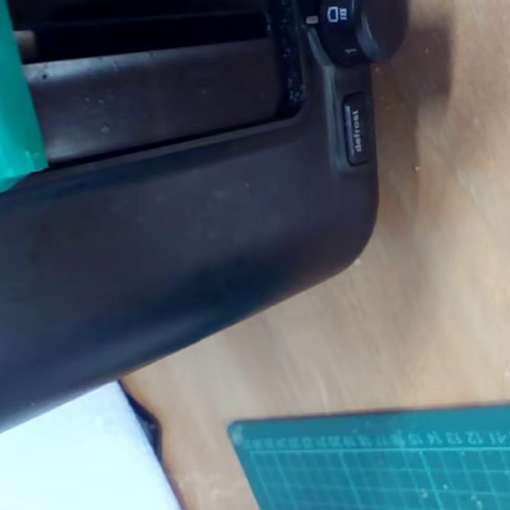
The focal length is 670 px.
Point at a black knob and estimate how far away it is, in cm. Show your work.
Location: (371, 37)
Edge pixels: (320, 33), (405, 33)
Apparent size = 405 − 320 = 85 px
Real size ≈ 3.7 cm
Distance = focal length × real size / apparent size = 670 × 3.7 / 85 = 29.2 cm
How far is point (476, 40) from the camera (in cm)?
30.7
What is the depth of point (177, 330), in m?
0.257
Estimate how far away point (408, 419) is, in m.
0.420
